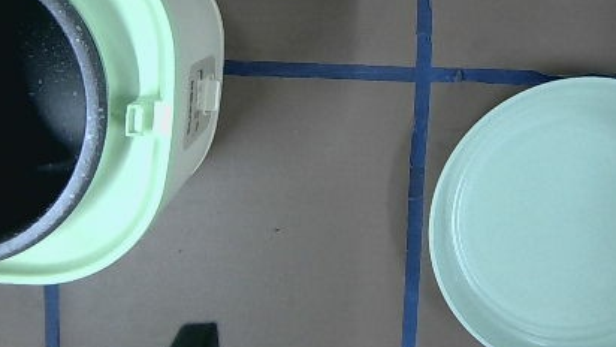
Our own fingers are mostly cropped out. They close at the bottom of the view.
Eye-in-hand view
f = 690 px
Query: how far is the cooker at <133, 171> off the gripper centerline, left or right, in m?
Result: 0.116 m left
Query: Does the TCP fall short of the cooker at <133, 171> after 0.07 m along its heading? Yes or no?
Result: yes
